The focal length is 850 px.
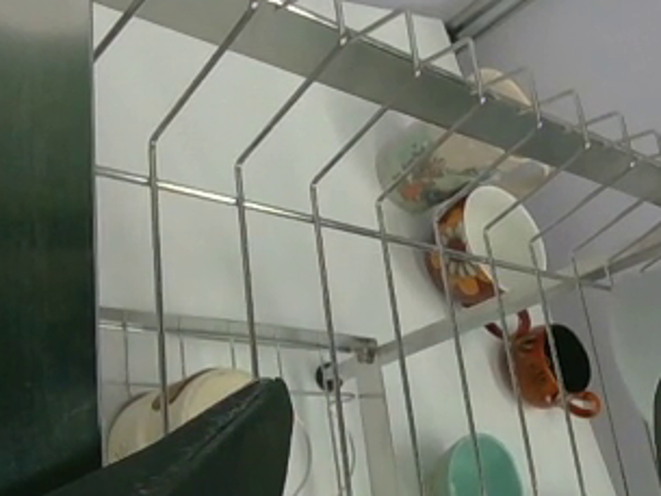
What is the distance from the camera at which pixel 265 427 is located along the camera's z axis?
136 mm

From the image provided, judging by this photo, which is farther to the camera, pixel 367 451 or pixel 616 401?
pixel 616 401

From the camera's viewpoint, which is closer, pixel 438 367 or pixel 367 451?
pixel 367 451

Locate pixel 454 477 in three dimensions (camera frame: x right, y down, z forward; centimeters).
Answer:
(10.0, 18.6, 67.3)

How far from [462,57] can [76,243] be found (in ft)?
3.091

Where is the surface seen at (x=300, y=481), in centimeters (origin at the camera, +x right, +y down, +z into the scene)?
(-2.2, 17.5, 63.7)

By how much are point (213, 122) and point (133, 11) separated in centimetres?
47.3

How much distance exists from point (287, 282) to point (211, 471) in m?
0.599

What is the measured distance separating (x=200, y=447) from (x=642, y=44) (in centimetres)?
87.4

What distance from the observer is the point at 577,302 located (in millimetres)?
953

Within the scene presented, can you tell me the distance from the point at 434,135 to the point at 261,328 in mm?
238

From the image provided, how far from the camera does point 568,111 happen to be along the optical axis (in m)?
0.954

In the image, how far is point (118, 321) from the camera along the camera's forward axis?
21.96 inches

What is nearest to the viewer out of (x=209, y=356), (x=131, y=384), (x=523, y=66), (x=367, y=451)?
(x=131, y=384)

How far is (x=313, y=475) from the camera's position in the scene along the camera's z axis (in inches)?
25.51

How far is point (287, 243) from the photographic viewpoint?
725 millimetres

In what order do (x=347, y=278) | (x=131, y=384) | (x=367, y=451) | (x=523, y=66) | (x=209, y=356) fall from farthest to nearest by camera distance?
(x=523, y=66) > (x=347, y=278) > (x=367, y=451) > (x=209, y=356) > (x=131, y=384)

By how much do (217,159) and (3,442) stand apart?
1.971 ft

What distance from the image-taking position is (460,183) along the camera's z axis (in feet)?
2.540

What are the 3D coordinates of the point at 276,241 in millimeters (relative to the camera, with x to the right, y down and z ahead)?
(-43, -5, 719)

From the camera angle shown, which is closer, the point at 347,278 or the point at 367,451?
the point at 367,451

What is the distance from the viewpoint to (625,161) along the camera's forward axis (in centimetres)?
38.3

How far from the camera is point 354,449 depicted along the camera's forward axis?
0.667 meters
